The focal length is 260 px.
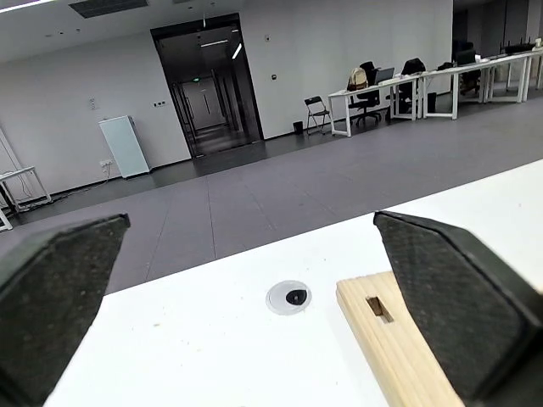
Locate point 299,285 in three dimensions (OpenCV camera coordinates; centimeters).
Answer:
(4.7, 10.8, 37.9)

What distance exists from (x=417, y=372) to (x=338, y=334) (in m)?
0.085

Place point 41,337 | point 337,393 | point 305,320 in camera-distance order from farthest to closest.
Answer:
point 305,320
point 337,393
point 41,337

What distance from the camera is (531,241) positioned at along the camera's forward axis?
36.3 centimetres

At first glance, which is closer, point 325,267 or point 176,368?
point 176,368

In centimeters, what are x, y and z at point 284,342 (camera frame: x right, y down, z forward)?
(2.0, 14.8, 29.1)

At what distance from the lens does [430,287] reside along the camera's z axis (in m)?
0.068

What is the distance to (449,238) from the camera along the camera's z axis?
0.062 m

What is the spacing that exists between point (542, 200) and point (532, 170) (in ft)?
0.577

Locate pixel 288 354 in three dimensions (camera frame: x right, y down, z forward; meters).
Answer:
(0.022, 0.153, 0.277)

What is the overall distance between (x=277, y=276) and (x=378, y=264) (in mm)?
156

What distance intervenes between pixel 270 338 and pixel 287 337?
2.0 cm

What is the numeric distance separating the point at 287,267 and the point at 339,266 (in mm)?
84

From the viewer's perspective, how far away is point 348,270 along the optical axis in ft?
1.272

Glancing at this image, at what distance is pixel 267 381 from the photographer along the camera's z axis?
255mm

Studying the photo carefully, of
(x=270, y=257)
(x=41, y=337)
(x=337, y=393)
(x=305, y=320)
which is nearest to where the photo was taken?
(x=41, y=337)

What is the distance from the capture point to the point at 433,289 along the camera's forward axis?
0.219ft

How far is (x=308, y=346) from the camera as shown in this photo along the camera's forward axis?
11.02 inches

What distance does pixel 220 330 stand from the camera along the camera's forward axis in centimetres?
32.9

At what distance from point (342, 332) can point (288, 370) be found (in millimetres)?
72

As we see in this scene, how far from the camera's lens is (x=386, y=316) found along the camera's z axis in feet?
0.891

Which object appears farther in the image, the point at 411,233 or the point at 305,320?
the point at 305,320

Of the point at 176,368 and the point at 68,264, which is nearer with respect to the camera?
the point at 68,264
